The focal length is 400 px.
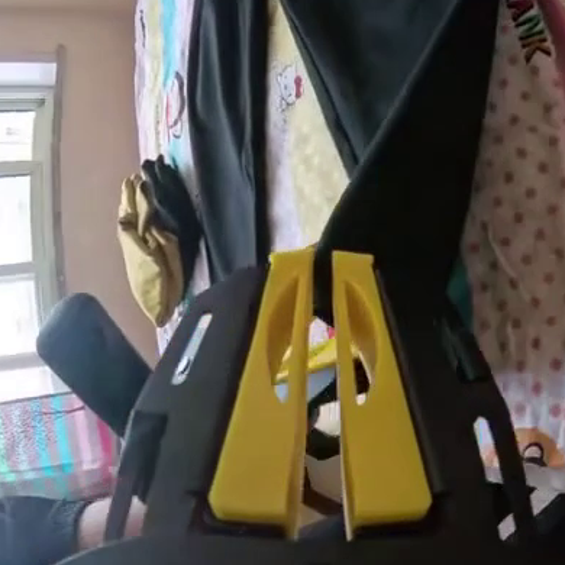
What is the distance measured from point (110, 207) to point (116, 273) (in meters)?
0.287

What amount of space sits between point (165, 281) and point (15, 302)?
4.173 feet

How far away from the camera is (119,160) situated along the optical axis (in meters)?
1.710

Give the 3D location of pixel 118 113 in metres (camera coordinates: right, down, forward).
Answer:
(-0.786, -0.785, 1.727)

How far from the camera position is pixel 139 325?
1.710 m

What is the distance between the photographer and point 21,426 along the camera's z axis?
133.7 cm

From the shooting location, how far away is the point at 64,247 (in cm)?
157.6

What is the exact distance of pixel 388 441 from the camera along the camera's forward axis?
69 mm

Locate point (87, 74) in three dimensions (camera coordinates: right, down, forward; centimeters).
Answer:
(-95.4, -98.5, 167.5)

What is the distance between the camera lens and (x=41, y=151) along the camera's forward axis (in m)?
1.700

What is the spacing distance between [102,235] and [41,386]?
29.60 inches

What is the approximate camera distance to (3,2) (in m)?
1.429

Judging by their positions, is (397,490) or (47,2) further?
(47,2)

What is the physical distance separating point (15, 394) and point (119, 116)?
1.364 metres

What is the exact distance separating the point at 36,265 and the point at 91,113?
0.740 metres

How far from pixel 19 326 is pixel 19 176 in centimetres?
72.2

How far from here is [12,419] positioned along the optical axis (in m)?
1.333

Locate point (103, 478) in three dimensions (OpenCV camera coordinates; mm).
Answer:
(-660, 711, 1303)

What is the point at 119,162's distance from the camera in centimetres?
170.8
